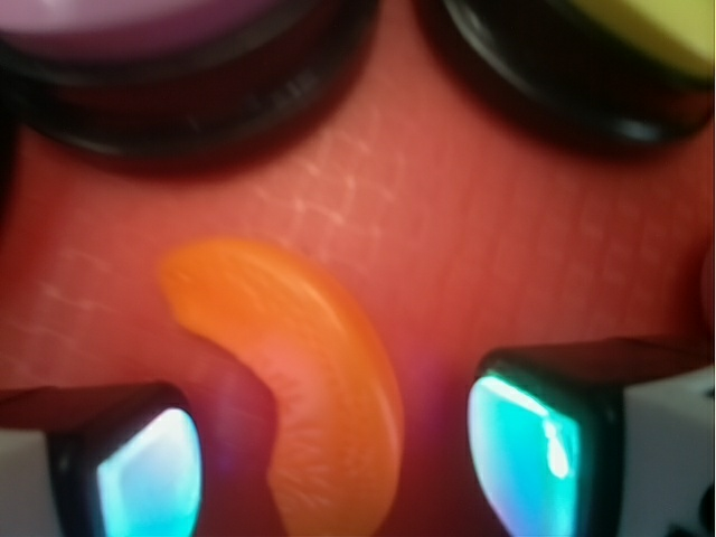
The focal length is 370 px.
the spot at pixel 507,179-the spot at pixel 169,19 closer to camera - the spot at pixel 169,19
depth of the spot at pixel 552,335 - 3.0 inches
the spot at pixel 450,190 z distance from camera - 3.1 inches
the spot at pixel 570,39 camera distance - 2.5 inches
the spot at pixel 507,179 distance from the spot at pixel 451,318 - 1.3 inches
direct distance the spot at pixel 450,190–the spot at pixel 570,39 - 1.4 inches
